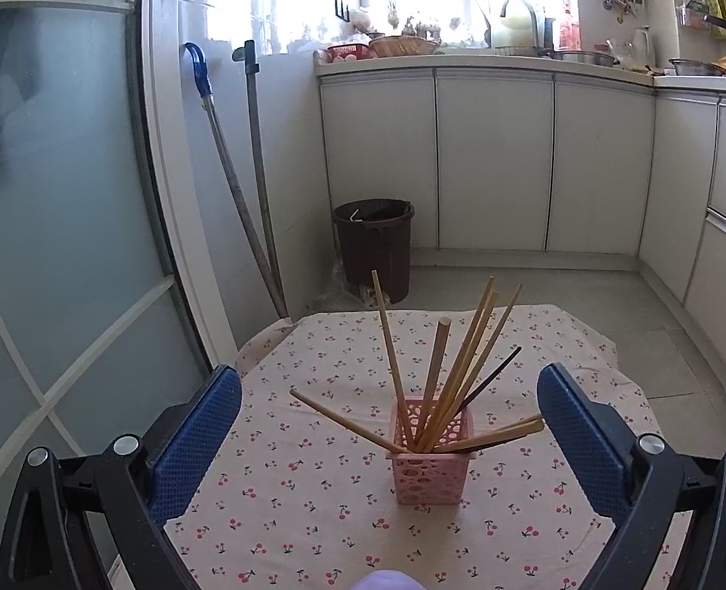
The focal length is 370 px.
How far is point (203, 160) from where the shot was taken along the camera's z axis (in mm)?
615

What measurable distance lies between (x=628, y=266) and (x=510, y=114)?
2.502ft

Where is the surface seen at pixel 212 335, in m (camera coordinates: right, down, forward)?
(-0.233, 0.065, 0.530)

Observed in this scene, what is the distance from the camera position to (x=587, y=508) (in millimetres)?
286

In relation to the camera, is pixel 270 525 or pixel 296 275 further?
pixel 296 275

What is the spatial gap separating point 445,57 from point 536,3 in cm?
88.7

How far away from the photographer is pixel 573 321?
578 mm

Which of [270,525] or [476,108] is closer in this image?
[270,525]

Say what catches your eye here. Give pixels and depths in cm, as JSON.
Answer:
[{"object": "pink perforated holder", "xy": [430, 462], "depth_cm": 29.6}, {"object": "dark waste bin", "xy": [373, 248], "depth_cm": 107.5}, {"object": "cherry-print cloth", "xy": [331, 521], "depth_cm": 33.1}]

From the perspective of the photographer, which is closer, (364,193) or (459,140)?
(459,140)

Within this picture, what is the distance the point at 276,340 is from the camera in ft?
2.127

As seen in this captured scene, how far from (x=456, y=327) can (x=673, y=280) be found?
2.899 ft

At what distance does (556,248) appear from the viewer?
121.3 centimetres

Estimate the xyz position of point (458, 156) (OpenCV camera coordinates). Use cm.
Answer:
(31.8, -46.4, 113.7)

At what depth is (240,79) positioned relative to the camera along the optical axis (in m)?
0.697

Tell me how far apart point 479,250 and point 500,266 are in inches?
4.22

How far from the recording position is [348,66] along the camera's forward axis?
1.060m

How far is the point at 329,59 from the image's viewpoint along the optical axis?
3.713 ft
